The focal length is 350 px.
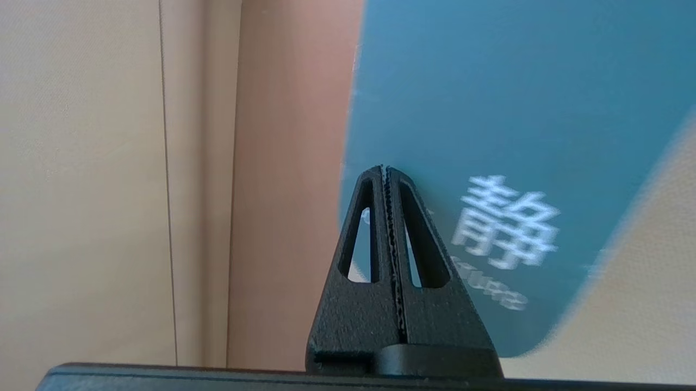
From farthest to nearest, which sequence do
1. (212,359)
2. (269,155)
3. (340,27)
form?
(212,359)
(269,155)
(340,27)

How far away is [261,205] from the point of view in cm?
47.9

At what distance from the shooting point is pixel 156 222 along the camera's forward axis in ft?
1.44

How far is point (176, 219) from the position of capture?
0.46 m

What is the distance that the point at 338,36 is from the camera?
0.32m

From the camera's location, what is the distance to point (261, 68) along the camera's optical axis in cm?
41.1

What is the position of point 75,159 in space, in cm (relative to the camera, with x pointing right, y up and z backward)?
(-27.4, 3.9, -34.7)

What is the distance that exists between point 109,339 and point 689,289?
56.9cm

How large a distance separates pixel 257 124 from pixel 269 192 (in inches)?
3.53

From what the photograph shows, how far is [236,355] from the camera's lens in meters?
0.65

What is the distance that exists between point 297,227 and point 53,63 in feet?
0.93

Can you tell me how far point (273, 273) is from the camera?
0.50m

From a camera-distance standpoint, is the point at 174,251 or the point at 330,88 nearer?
the point at 330,88

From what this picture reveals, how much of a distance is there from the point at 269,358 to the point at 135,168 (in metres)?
0.37

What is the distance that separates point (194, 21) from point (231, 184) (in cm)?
22.8

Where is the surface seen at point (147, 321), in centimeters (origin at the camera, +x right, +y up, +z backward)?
(-28.1, -17.4, -48.5)

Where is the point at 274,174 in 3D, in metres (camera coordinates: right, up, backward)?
(-0.092, 0.030, -0.441)

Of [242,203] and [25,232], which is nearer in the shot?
[25,232]

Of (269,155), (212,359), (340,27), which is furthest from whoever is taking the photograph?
(212,359)

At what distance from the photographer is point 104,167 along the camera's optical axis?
0.37 meters

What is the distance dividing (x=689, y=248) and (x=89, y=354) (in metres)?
0.58

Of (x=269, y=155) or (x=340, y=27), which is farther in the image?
(x=269, y=155)

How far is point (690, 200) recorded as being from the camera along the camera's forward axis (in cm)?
11.3
